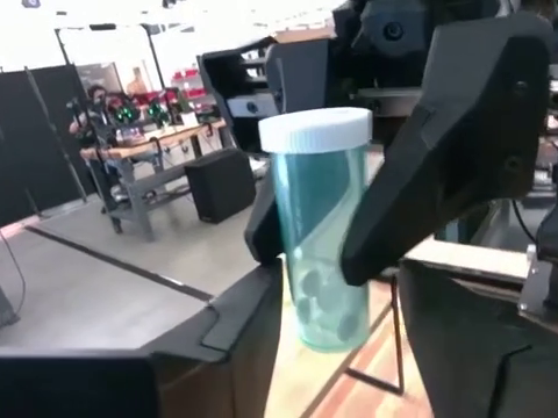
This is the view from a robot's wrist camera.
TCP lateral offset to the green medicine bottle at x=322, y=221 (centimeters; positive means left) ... +0.8
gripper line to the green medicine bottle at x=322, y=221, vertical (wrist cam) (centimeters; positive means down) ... -1.8
